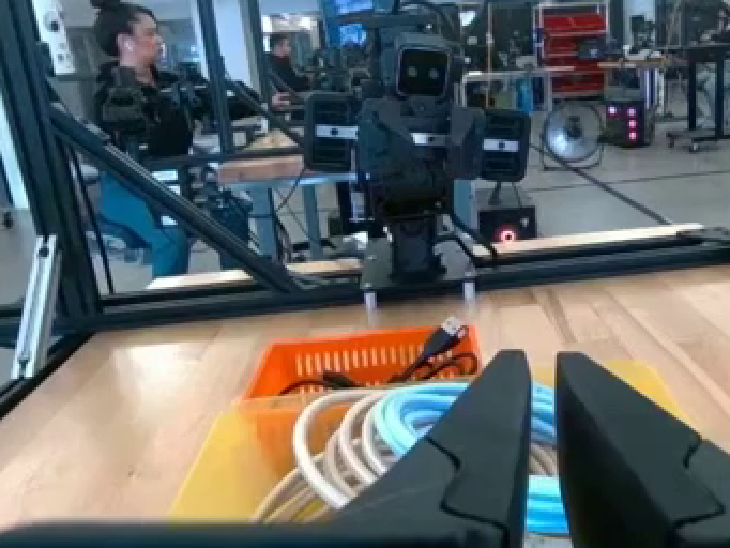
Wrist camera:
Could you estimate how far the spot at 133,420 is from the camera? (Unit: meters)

Close to 0.584 m.

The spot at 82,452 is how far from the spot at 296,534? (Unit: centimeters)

Around 55.9 cm.

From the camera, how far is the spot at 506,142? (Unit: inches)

About 23.5 in.

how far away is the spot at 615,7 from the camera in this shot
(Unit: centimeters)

Somewhere near 480.8 cm.

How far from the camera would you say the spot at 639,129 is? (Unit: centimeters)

Estimated at 492.3 cm.

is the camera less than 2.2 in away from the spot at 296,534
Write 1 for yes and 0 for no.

1

